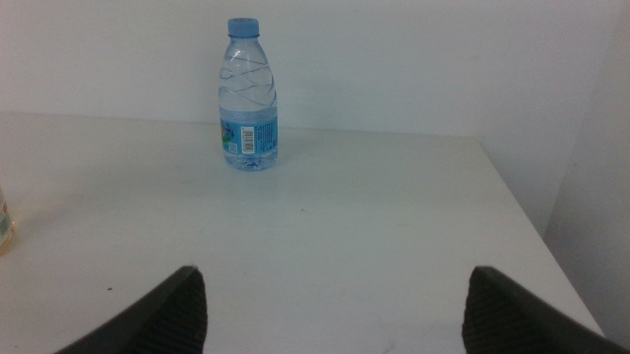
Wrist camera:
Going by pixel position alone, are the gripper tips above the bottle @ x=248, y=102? No.
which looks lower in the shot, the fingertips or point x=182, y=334 Point x=182, y=334.
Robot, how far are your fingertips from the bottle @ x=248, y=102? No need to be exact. 15 inches.
